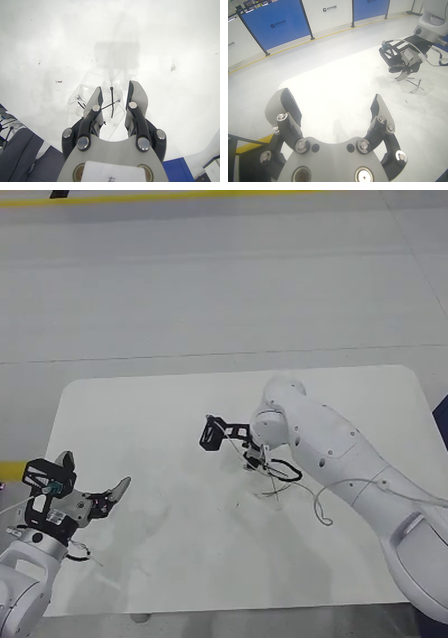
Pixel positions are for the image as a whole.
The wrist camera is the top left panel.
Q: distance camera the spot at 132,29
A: 11.0 centimetres
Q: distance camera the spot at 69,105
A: 18.0 centimetres
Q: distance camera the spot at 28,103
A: 17.8 centimetres
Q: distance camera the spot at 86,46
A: 12.0 centimetres
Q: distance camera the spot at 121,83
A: 15.3 centimetres
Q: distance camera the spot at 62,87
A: 15.7 centimetres
